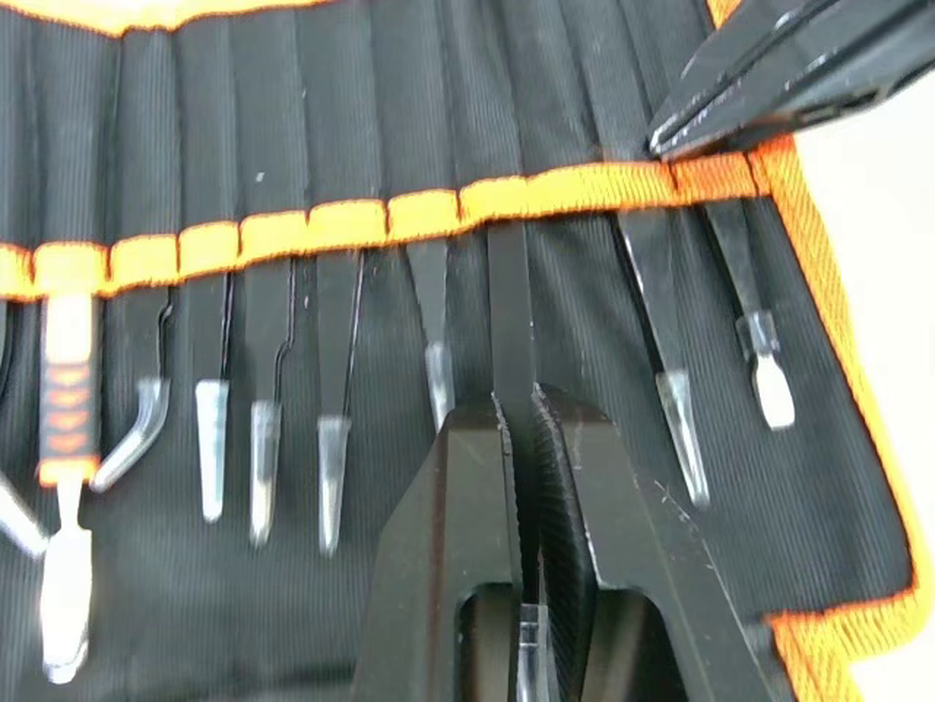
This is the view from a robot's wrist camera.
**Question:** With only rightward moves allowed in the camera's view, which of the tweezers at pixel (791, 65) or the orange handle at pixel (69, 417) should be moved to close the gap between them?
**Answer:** the orange handle

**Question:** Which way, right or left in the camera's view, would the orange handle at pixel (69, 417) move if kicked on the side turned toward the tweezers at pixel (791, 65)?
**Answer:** left

